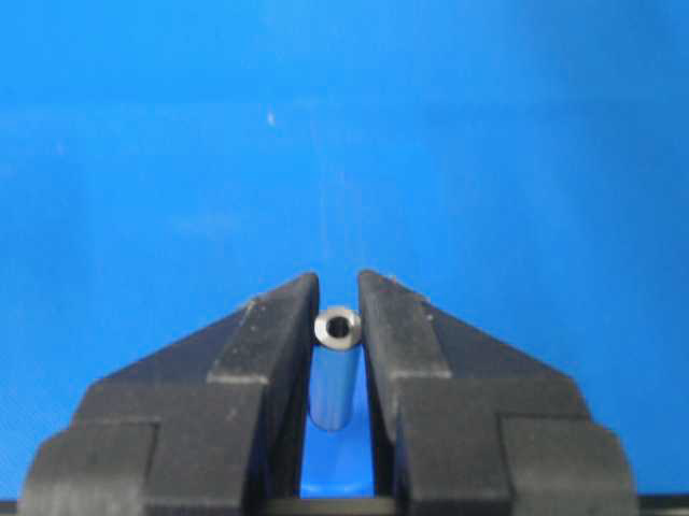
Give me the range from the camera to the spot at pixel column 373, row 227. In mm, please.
Roughly 265 mm from the viewpoint.

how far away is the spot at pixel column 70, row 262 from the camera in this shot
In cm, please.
Depth: 25 cm.

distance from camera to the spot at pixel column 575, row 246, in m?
The camera is 0.27 m from the spot at pixel column 575, row 246.

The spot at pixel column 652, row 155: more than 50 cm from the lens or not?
no

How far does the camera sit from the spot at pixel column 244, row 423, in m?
The depth is 0.08 m.

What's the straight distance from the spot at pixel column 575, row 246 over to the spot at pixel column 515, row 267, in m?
About 0.03 m.

